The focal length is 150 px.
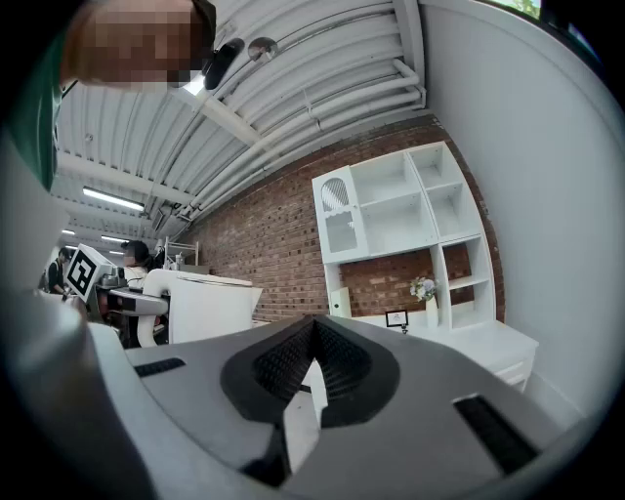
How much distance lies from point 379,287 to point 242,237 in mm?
1794

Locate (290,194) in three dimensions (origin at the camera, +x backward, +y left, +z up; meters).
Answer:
(-1.645, 0.278, 0.570)

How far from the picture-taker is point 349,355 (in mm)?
68

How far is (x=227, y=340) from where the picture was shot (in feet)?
0.207

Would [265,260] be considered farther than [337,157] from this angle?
Yes

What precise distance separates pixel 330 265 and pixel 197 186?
296.7 centimetres

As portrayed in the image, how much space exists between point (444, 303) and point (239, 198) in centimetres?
267.8

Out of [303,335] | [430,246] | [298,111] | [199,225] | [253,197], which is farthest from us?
[199,225]

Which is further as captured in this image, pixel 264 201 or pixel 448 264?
pixel 264 201

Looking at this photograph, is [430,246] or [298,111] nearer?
[430,246]

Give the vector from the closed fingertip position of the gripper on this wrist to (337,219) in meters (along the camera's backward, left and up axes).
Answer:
(-0.872, -0.161, 0.221)

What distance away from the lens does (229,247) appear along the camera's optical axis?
6.820 feet

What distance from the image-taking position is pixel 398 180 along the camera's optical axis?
3.412 ft

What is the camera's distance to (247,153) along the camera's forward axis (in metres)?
1.438

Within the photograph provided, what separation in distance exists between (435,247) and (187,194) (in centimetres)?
386.3

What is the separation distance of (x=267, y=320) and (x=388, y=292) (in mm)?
1322

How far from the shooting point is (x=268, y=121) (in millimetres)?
1463

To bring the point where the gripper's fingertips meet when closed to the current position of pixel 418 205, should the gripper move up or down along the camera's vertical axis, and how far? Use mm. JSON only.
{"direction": "up", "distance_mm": 315}

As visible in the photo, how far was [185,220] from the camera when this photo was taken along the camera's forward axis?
8.580 ft

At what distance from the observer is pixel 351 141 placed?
1394 millimetres

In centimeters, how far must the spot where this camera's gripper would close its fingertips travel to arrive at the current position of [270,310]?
166.8

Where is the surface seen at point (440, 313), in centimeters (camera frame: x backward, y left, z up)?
(-74.1, -83.0, -46.0)

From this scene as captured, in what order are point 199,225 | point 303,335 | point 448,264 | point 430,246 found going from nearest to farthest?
point 303,335 → point 430,246 → point 448,264 → point 199,225

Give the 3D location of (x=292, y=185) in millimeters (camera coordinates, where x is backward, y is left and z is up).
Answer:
(-1657, 260, 694)

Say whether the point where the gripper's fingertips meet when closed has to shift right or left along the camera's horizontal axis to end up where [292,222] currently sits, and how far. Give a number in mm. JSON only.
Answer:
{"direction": "left", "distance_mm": 231}

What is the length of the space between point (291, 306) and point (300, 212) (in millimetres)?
979

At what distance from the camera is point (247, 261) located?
182.4 centimetres
